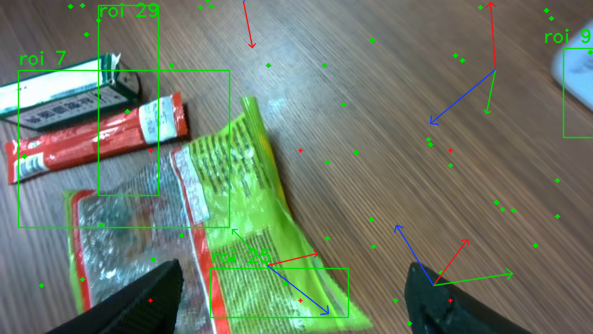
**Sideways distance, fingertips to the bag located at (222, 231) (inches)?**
1.7 left

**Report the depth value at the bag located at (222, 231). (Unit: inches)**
7.0

